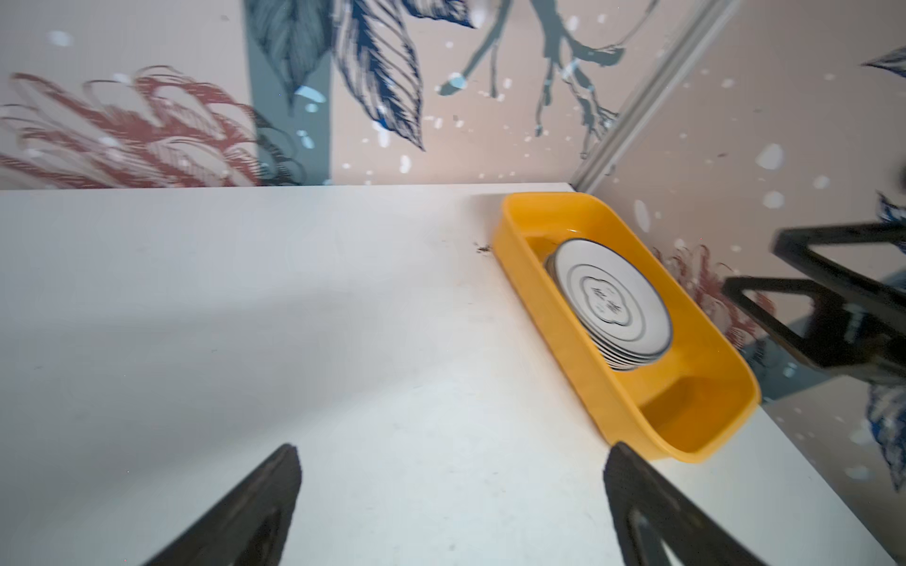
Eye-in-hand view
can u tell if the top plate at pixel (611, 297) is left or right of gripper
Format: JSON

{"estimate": "right"}

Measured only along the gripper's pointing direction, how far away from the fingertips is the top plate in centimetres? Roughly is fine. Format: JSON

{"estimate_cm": 32}

